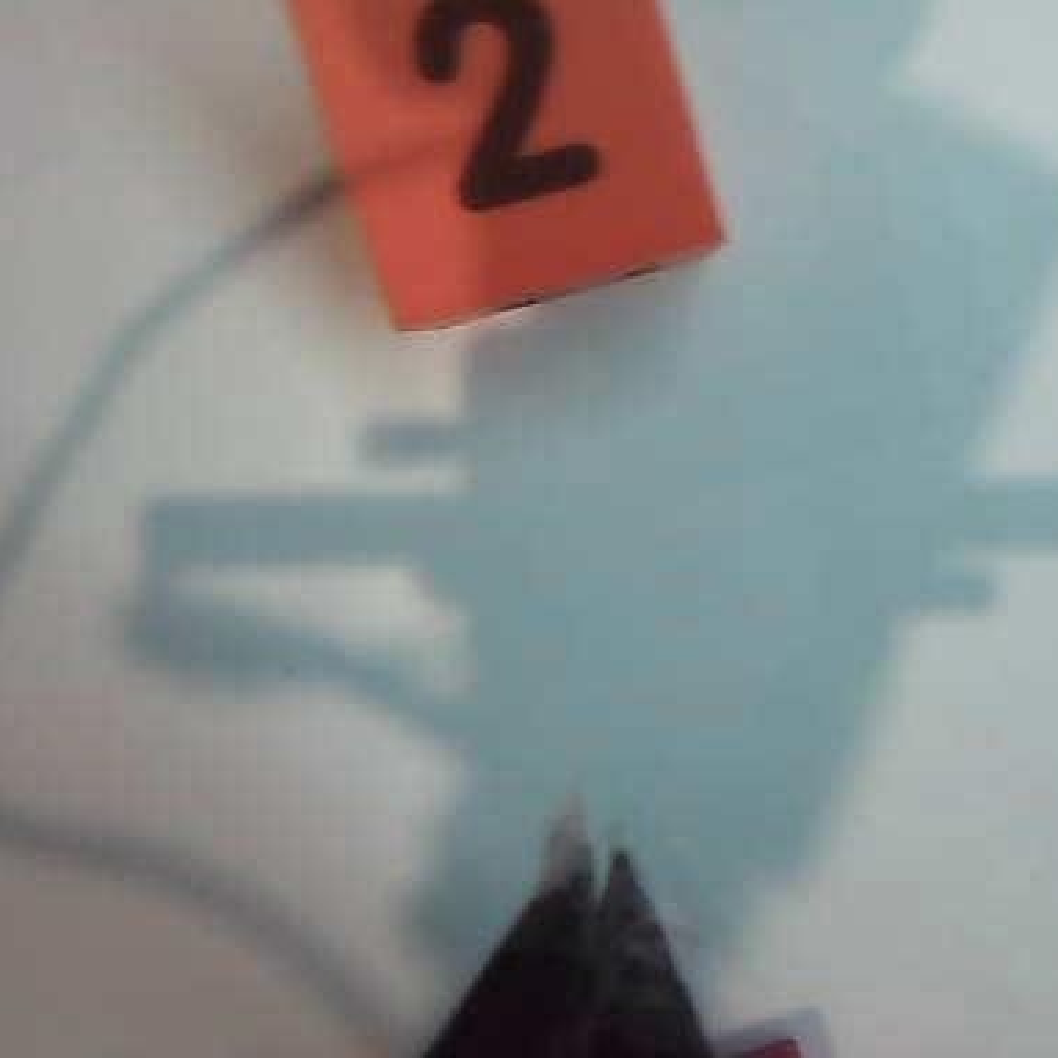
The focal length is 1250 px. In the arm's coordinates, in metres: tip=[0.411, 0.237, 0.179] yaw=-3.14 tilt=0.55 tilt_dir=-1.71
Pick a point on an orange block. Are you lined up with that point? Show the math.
Orange block: at (504, 106)
Spot straight below the gripper: (613, 583)
Gap right in the image ≈ -0.017 m
Gap up in the image ≈ 0.076 m
Image right, in the arm's axes = (cos(yaw), sin(yaw)) = (cos(-3.14), sin(-3.14)) = (-1.000, -0.002)
Image up, in the arm's axes = (-sin(yaw), cos(yaw)) = (0.002, -1.000)
Move = gap right × image right + gap up × image up = -0.017 × (-1.000, -0.002) + 0.076 × (0.002, -1.000) = (0.017, -0.076) m
Target = tip + move = (0.411, 0.237) + (0.017, -0.076) = (0.428, 0.161) m
Length of the move = √(0.017² + (-0.076)²) = 0.078 m
Lined up (within 0.02 m)? 0.078 ≥ 0.02, so no
